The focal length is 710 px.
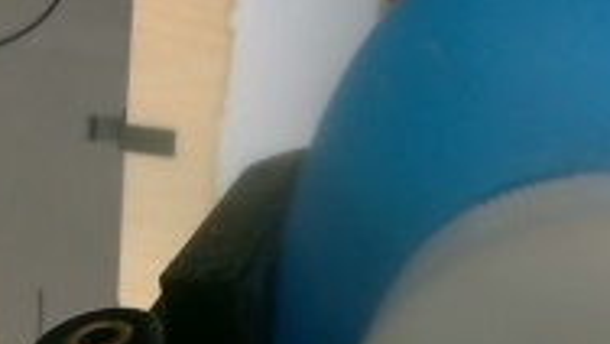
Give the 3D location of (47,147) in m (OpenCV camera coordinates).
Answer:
(-0.436, -0.044, 1.330)

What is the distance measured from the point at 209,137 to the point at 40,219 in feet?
2.900

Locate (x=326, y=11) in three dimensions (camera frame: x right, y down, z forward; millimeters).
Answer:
(17, -116, 514)

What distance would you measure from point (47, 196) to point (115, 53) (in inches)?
11.17

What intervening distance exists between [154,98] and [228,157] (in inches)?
2.92

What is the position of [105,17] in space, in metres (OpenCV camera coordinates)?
(-0.326, -0.261, 1.266)

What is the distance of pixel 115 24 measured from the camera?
49.73 inches

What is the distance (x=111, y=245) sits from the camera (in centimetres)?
132.3

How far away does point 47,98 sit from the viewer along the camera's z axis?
131.7cm

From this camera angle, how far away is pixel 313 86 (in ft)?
1.722

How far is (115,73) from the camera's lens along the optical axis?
1276 mm

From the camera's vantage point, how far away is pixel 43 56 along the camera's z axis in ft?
4.286

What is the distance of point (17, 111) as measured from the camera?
1.335 m

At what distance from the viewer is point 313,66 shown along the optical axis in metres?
0.523

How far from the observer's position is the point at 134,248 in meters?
0.595
